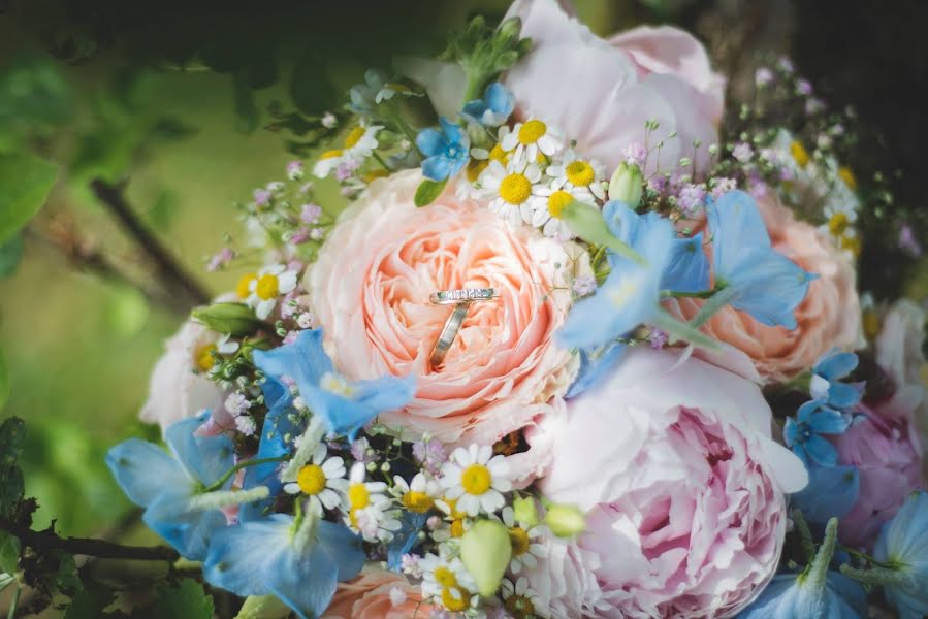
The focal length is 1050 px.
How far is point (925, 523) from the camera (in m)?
0.310
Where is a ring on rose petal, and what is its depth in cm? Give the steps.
Position in the image: (462, 295)
Opposite edges: (428, 298), (499, 293)
Apparent size = sqrt((499 - 428)^2 + (298 - 293)^2) = 71 px
Real size ≈ 2.0 cm
Depth = focal length * real size / apparent size = 1050 * 2.0 / 71 = 29.6 cm
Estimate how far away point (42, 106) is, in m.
0.420
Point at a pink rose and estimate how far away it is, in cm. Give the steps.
Position in the image: (409, 326)
Opposite edges: (341, 219), (553, 406)
Apparent size = sqrt((553 - 341)^2 + (406 - 219)^2) = 283 px
Real size ≈ 8.1 cm
Depth = focal length * real size / apparent size = 1050 * 8.1 / 283 = 30.1 cm
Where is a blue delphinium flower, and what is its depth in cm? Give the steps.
Position in the image: (330, 385)
Opposite edges: (254, 352), (398, 408)
Apparent size = sqrt((398 - 254)^2 + (408 - 352)^2) = 155 px
Real size ≈ 3.9 cm
Depth = focal length * real size / apparent size = 1050 * 3.9 / 155 = 26.4 cm
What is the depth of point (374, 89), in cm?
32.3
